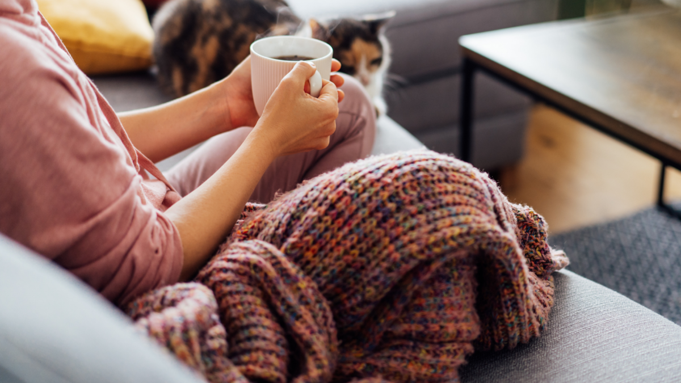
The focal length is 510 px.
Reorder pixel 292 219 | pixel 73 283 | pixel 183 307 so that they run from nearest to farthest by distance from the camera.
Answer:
1. pixel 73 283
2. pixel 183 307
3. pixel 292 219

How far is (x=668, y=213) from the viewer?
1.57 metres

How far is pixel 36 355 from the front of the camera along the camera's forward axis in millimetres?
286

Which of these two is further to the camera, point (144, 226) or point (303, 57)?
point (303, 57)

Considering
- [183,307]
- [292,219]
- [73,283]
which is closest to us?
[73,283]

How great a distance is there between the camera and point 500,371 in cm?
52

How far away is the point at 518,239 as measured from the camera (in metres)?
0.55

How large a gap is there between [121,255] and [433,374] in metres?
0.29

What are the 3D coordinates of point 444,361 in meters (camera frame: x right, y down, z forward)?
(0.09, 0.15, 0.45)

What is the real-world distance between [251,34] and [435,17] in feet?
1.94

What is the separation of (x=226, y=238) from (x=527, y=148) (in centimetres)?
174

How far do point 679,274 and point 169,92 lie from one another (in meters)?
1.43

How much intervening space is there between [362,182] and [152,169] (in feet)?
1.10

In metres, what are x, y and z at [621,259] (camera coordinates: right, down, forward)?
(0.79, 0.19, 1.44)

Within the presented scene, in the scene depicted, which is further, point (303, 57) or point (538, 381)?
point (303, 57)

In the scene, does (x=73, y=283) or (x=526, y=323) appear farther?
(x=526, y=323)

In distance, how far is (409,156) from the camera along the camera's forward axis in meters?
0.47

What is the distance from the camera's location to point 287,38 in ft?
2.17

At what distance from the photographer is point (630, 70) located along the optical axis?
3.84ft

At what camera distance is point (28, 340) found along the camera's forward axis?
0.93 feet

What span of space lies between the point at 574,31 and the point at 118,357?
56.8 inches

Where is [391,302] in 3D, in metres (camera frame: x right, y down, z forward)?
(0.04, 0.10, 0.44)

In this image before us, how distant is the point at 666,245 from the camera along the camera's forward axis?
147cm
